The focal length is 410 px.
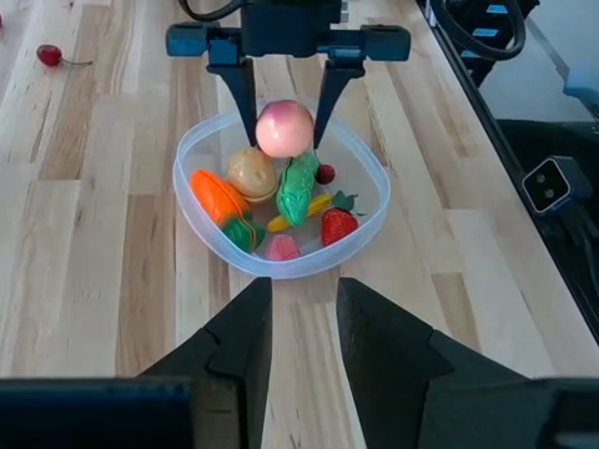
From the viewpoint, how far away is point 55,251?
0.325 meters

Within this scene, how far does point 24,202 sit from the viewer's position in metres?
0.344

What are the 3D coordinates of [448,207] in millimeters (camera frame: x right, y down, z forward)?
(154, -17, 430)

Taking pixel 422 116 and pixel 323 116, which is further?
pixel 422 116

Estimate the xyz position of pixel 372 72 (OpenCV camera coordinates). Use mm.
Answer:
(95, -199, 538)

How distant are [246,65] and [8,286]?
0.843 feet

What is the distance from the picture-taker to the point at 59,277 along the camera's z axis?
314 millimetres

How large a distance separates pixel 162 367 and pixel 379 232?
0.351 m

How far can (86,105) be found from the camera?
420 millimetres

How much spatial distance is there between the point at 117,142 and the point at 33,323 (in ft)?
0.631

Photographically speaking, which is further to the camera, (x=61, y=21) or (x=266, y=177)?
(x=61, y=21)

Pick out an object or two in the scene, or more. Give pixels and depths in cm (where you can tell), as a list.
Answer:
- peach [285, 127]: 32.6 cm
- clear round tupperware [200, 231]

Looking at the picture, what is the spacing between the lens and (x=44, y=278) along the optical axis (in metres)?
0.311

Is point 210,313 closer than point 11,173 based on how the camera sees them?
Yes

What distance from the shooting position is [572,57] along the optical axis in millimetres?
2400

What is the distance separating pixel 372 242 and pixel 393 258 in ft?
0.081

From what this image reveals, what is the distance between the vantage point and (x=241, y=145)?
1.380 ft

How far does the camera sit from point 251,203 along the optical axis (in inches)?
14.72
